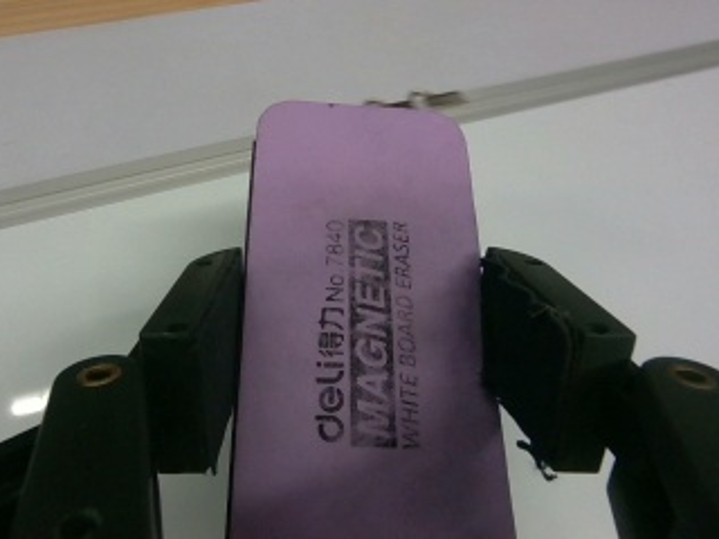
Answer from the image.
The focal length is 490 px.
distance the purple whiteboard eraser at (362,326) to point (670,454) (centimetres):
4.7
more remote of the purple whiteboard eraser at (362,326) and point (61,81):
point (61,81)
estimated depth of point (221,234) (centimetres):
18.0
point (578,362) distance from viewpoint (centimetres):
7.0
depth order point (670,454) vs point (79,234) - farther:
point (79,234)
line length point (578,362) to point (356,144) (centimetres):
6.0
